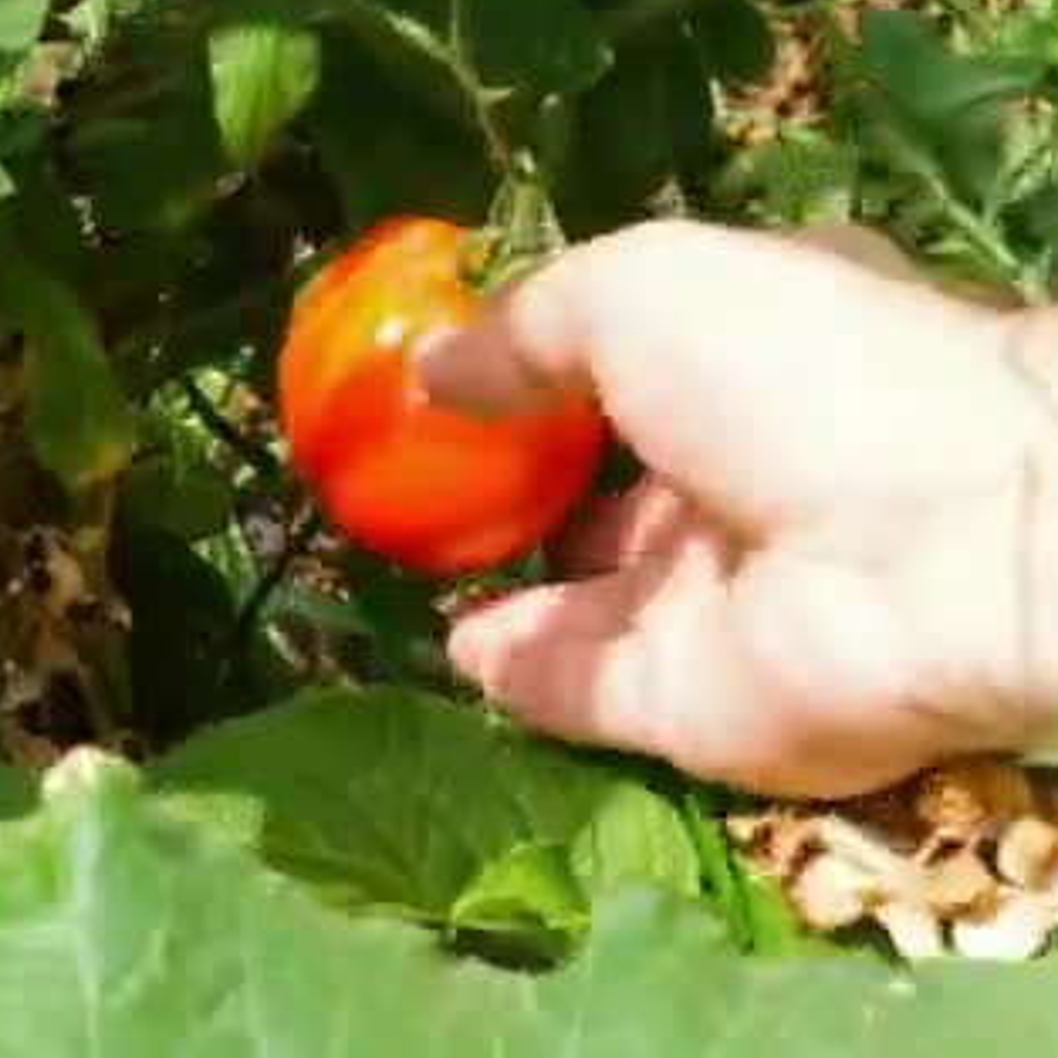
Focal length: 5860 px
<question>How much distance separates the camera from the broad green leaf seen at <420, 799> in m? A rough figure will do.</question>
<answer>1.2 m</answer>
